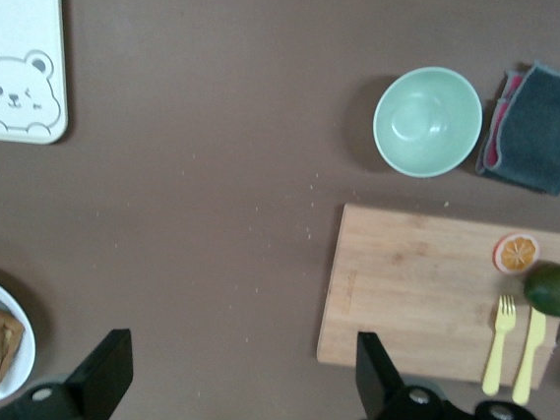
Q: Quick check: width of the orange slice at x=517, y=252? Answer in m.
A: Approx. 0.058 meters
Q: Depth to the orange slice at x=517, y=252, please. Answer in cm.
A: Approx. 49.0 centimeters
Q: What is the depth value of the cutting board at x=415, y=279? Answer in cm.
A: Approx. 50.9 centimeters
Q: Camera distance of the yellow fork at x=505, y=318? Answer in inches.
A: Approx. 20.0 inches
